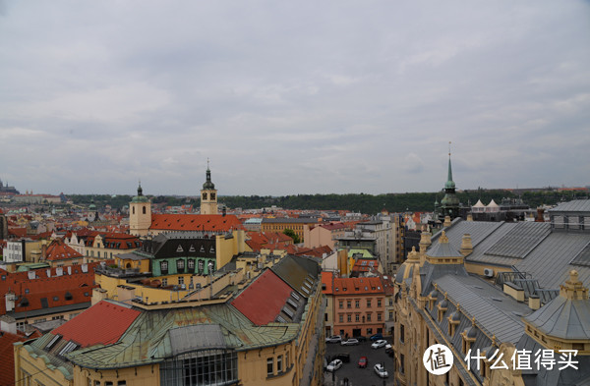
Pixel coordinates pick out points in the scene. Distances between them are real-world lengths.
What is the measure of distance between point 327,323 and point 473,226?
2571cm

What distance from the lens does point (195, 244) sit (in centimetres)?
7144

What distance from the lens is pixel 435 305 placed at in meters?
30.2

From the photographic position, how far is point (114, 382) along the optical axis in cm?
2164

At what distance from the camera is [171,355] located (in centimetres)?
2255

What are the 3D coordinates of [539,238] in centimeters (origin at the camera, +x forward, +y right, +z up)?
(3950, 2336, -432)

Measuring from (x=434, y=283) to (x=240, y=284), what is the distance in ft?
61.3

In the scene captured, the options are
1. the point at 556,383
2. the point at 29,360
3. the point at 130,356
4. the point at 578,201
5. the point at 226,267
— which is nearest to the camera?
the point at 556,383

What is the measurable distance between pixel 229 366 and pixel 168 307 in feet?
22.3

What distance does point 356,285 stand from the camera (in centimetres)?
6272

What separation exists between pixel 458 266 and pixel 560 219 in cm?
1112

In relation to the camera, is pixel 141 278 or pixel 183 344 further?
pixel 141 278

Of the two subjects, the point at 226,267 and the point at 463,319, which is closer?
the point at 463,319

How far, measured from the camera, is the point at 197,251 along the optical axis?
7050 cm

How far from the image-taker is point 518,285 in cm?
2975

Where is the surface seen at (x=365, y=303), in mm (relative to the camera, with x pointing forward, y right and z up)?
(62062, 10560, -16689)

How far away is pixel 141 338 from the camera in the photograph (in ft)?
81.5

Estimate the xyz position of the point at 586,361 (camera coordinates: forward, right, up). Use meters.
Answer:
(15.37, 10.84, -6.29)

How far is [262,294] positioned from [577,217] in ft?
94.0

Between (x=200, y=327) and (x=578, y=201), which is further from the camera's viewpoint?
(x=578, y=201)

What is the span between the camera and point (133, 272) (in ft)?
158

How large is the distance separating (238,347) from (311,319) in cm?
1595

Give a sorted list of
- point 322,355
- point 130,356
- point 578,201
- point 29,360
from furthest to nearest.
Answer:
point 322,355, point 578,201, point 29,360, point 130,356
